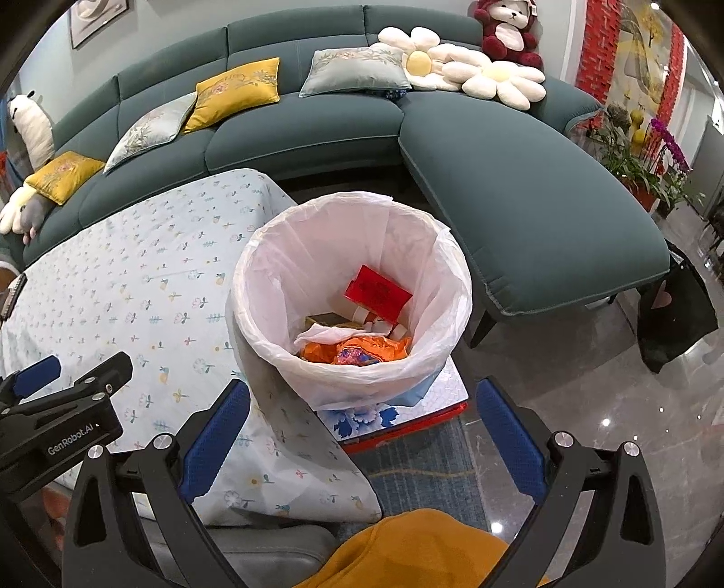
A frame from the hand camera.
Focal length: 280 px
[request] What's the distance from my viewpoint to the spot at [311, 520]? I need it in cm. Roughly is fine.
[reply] The spot at [311, 520] sits about 22 cm away.
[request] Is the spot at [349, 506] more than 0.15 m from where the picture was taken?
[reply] Yes
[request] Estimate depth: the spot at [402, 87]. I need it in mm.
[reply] About 823 mm from the camera.
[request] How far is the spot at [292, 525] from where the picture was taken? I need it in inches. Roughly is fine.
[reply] Depth: 8 in.
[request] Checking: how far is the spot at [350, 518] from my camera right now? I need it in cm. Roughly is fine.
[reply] The spot at [350, 518] sits about 25 cm away.
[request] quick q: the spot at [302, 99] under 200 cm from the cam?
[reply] Yes
